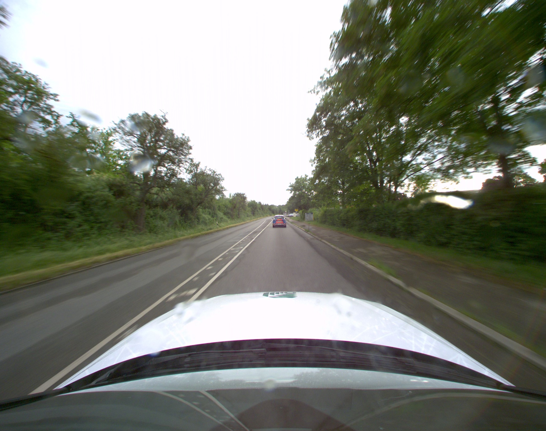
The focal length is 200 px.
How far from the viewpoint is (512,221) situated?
5365 mm

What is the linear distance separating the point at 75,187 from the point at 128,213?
4610mm

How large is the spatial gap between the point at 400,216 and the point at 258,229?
13.9 metres

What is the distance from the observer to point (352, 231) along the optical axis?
46.8 feet

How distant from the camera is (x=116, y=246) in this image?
10316 mm

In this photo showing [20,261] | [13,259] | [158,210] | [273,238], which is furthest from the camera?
[158,210]

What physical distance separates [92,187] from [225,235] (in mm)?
9523

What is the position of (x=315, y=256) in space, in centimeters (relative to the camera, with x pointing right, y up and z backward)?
(141, -151, -737)

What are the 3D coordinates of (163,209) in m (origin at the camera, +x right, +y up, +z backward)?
(-12.72, 0.59, -23.03)

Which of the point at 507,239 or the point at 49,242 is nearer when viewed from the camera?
the point at 507,239

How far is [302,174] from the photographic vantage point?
4656 cm

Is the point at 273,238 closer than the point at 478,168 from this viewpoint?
No

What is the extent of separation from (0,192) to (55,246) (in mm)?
2832

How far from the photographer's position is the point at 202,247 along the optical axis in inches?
403

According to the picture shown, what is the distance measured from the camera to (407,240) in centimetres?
887

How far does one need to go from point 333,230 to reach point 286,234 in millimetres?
4029

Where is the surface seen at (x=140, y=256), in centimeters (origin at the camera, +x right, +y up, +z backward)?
(-600, -181, -898)

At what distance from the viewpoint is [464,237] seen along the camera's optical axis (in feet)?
21.5

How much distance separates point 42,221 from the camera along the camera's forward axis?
32.1 ft

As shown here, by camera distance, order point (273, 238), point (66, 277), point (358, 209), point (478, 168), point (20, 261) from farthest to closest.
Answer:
point (358, 209) > point (273, 238) > point (478, 168) > point (20, 261) > point (66, 277)

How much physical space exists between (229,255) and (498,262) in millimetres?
7749

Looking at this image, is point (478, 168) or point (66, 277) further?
point (478, 168)

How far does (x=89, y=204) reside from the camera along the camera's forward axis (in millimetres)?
13406
